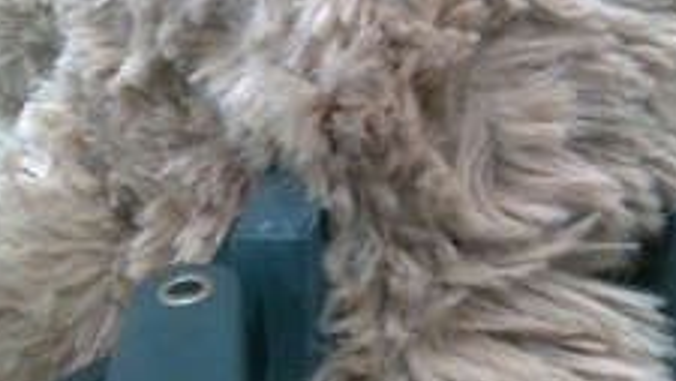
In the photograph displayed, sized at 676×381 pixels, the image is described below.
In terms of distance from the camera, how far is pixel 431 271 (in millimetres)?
77

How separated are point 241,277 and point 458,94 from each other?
0.032m

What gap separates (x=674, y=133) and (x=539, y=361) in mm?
31

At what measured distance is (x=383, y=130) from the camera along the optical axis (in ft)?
0.249

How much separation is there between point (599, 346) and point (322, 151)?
0.131 feet

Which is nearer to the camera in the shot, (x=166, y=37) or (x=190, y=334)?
(x=190, y=334)

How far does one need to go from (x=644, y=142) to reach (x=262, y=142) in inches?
1.86

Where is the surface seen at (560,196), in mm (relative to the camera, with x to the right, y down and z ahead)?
(26, 1, 74)

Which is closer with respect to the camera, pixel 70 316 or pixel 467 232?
pixel 467 232

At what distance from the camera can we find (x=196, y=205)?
0.319ft

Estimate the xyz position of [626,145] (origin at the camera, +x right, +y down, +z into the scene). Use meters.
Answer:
(0.034, -0.005, 0.073)

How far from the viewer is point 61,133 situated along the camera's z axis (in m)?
0.117

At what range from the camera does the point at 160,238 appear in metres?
0.101

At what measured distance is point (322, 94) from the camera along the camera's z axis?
78 mm

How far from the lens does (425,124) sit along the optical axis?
0.076 meters

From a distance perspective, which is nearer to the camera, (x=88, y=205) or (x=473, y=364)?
(x=473, y=364)

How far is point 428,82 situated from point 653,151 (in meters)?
0.028

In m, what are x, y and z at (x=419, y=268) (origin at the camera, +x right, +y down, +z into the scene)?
(0.010, 0.009, 0.077)

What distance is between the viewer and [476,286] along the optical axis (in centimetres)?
7.6

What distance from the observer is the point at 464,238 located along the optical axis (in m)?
0.076

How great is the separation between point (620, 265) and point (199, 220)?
0.189 feet
